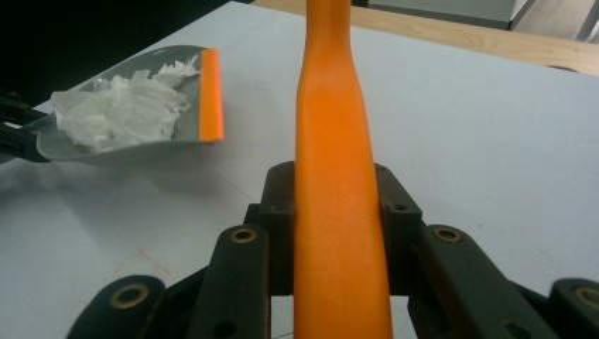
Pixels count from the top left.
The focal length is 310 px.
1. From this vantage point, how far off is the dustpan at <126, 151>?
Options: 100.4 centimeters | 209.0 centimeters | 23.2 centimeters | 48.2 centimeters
23.2 centimeters
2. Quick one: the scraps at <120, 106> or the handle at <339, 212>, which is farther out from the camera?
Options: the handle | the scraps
the scraps
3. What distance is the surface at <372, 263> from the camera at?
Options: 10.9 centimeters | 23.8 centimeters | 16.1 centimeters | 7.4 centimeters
7.4 centimeters
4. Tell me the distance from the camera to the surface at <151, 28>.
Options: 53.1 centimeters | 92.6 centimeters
53.1 centimeters
